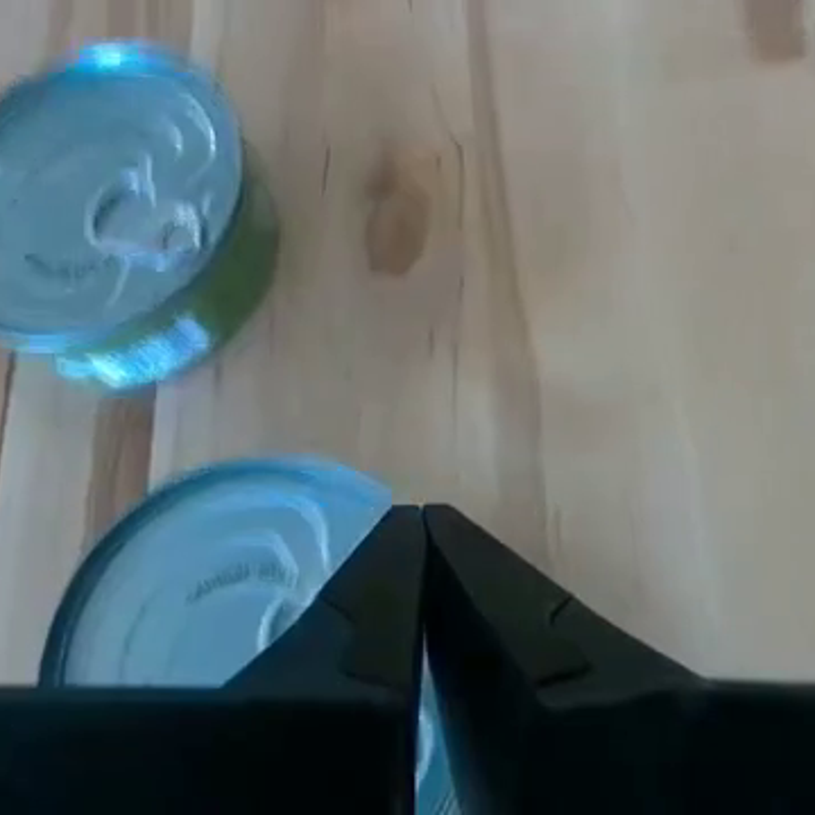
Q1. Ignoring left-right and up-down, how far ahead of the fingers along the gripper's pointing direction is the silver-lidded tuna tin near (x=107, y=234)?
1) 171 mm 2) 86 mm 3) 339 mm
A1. 2

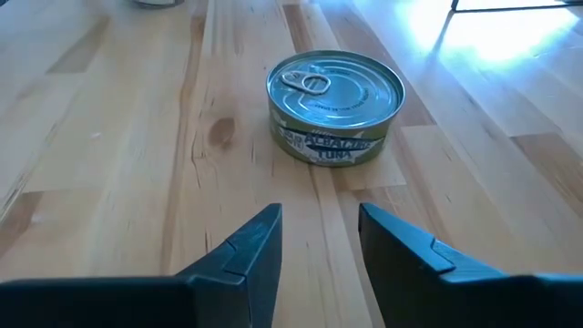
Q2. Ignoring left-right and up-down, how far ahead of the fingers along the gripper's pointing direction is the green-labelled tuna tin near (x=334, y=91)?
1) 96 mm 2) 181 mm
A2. 1

